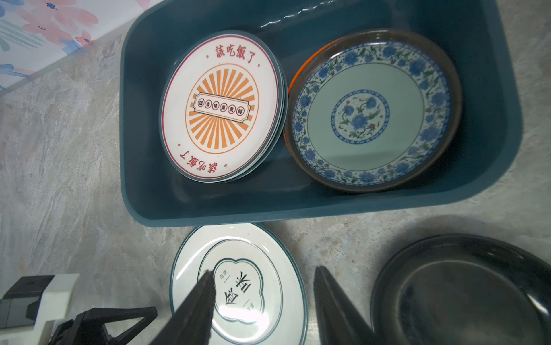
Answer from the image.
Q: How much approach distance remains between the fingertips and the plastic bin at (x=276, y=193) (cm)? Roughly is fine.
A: 14 cm.
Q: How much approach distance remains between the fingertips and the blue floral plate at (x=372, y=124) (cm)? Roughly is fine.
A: 14 cm.
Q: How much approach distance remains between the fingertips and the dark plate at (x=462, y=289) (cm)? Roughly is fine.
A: 5 cm.
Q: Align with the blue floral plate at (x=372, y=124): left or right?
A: Right.
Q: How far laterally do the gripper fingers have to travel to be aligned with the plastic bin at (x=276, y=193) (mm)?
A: 14 mm to the right.
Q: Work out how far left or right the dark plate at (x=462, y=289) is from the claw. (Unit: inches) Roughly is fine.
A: 7 in to the right.
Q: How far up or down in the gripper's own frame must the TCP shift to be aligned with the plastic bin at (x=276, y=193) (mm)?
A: 39 mm down.
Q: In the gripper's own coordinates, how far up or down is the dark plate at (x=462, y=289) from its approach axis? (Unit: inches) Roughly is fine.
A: 3 in down.
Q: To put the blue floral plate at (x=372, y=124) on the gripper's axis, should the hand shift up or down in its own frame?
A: Up.
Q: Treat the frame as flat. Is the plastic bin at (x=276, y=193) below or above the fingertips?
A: Above.
